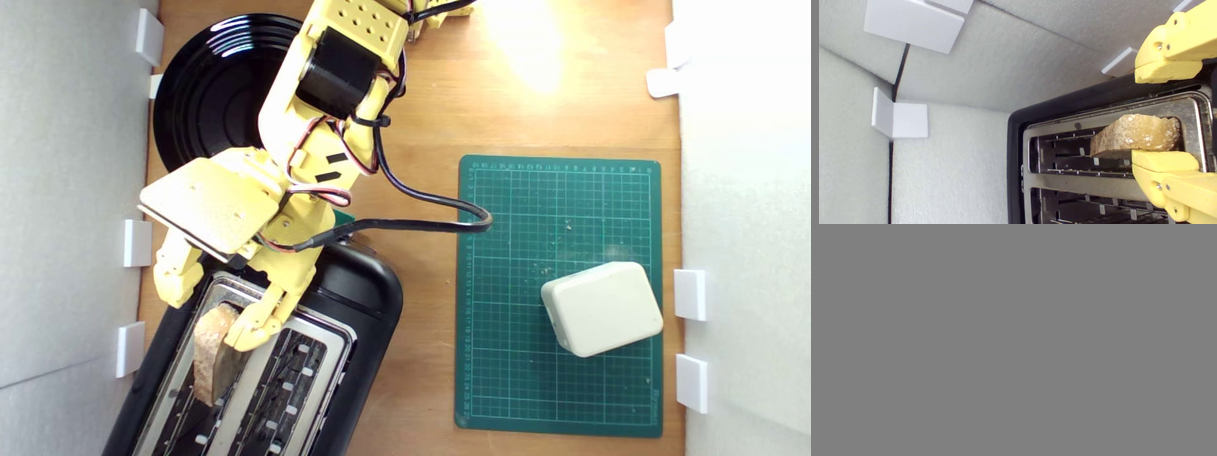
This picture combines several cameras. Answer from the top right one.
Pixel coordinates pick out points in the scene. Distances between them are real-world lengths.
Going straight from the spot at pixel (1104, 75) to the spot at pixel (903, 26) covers 16.6 inches.
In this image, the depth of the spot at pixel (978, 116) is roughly 20.8 inches.
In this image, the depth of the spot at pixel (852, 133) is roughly 13.2 inches.
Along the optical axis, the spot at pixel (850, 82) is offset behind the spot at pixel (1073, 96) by 2.0 inches.
